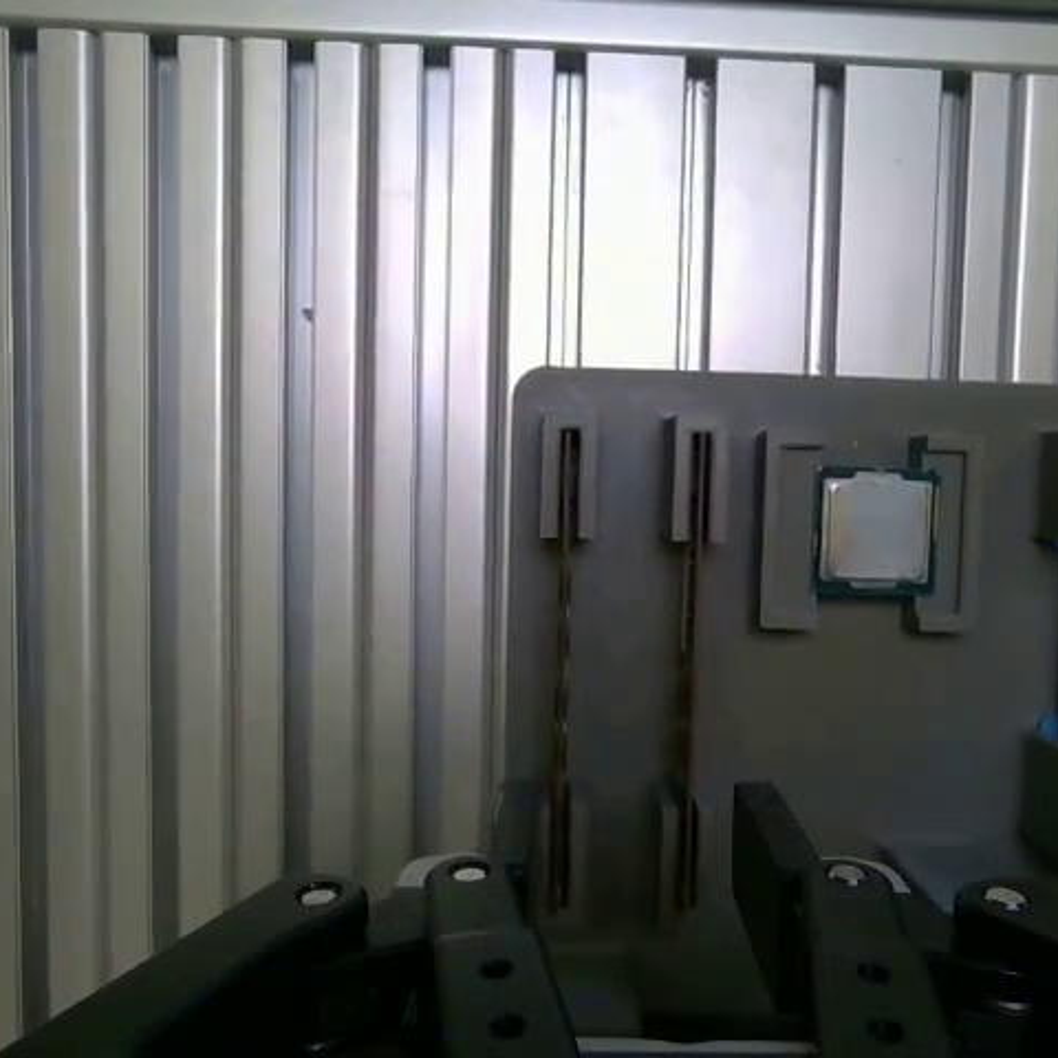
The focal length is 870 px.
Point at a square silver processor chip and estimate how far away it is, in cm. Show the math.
Location: (876, 512)
Edges: (873, 587), (879, 473)
Apparent span = sqrt((879 - 873)^2 + (587 - 473)^2) = 114 px
Physical span ≈ 3.3 cm
Distance from the camera = focal length * physical span / apparent span = 870 * 3.3 / 114 = 25.2 cm
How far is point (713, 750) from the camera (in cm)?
26.4
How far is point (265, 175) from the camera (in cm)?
25.5
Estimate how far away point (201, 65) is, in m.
0.253
